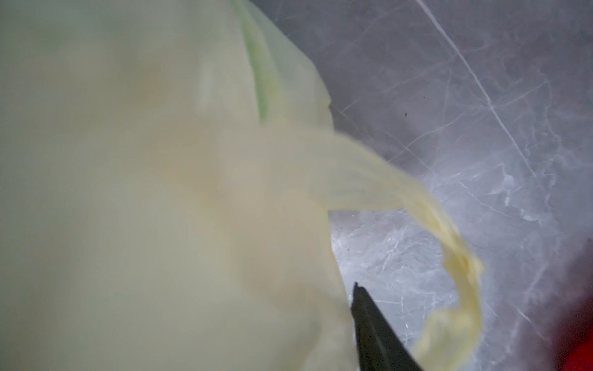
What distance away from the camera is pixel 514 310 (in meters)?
0.206

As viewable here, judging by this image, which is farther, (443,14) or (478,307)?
(478,307)

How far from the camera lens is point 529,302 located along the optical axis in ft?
0.673

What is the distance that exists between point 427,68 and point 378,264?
6.17 inches

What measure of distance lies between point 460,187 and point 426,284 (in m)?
0.090

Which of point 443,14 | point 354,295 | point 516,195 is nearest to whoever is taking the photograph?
point 354,295

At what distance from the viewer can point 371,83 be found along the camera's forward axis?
0.160m

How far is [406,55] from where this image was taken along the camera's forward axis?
0.519 ft

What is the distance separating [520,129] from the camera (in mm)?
174

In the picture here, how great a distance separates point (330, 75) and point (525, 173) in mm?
188

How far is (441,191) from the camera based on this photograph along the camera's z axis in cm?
17.9

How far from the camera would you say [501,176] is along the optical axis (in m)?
0.180

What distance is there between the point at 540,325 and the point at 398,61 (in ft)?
0.939

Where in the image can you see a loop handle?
(464, 263)

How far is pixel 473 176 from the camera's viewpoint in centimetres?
17.8

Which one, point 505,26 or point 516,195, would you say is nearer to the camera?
point 505,26

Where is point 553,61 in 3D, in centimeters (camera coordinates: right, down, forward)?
(19.7, -9.0, 16.7)

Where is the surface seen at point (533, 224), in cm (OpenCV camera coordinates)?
(20.7, 4.0, 19.1)
